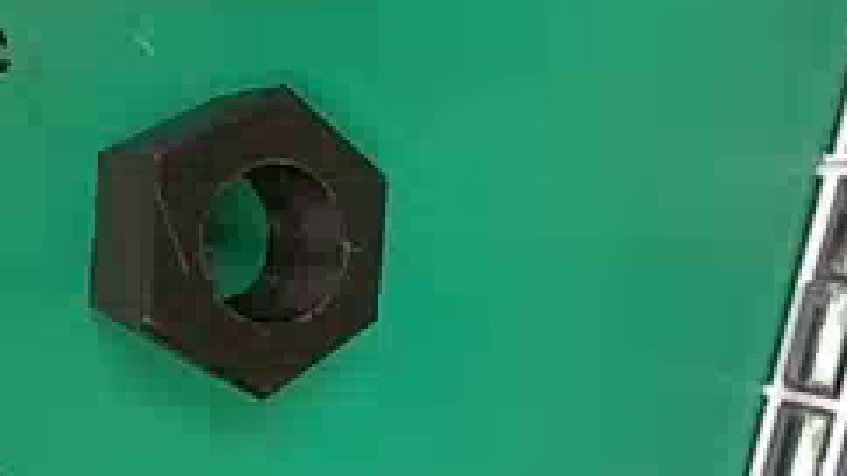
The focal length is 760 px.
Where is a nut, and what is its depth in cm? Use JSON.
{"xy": [257, 134], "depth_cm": 22.7}
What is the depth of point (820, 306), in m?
0.503
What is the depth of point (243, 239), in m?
0.284
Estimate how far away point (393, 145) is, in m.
0.315
